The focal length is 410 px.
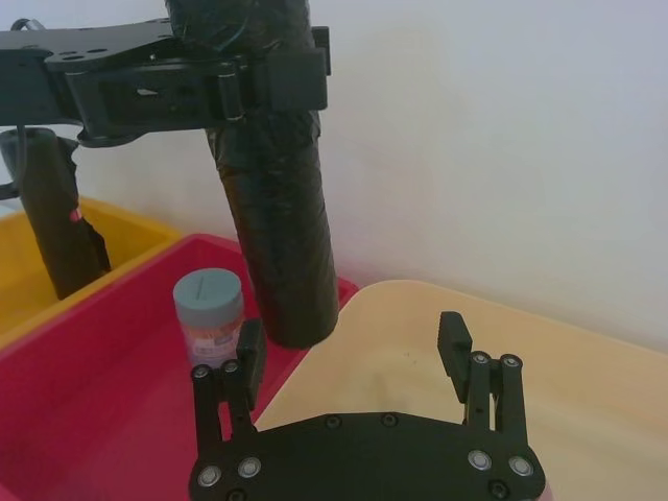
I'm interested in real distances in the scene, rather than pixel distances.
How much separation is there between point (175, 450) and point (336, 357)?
131 millimetres

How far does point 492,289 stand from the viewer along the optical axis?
332mm

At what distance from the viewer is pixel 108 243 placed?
434mm

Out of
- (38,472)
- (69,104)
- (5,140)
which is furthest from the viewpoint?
(5,140)

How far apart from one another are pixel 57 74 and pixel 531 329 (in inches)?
12.39

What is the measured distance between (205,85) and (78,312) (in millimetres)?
250

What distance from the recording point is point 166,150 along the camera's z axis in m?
0.417

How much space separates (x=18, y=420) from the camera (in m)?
0.273

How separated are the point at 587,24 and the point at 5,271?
19.97 inches

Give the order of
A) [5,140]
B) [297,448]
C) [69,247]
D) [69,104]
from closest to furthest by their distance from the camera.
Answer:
[297,448]
[69,104]
[5,140]
[69,247]

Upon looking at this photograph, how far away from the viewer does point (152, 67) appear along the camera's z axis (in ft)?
0.368

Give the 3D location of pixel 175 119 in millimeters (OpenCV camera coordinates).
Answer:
(-47, -38, 119)

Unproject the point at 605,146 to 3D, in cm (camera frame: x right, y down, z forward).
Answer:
(16.1, -6.2, 24.2)

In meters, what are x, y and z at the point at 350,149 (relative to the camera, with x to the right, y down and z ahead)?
(0.011, -0.082, 0.335)

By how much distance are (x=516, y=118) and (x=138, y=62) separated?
225 millimetres

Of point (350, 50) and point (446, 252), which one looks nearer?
point (350, 50)

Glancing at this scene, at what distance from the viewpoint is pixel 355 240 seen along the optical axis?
37.9 cm

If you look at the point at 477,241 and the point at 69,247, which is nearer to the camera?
the point at 477,241

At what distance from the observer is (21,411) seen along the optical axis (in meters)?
0.273

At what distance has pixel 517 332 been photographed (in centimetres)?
31.1

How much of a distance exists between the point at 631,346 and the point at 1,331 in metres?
0.509

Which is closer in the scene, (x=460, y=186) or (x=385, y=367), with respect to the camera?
(x=460, y=186)

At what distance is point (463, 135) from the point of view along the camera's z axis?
0.282 m
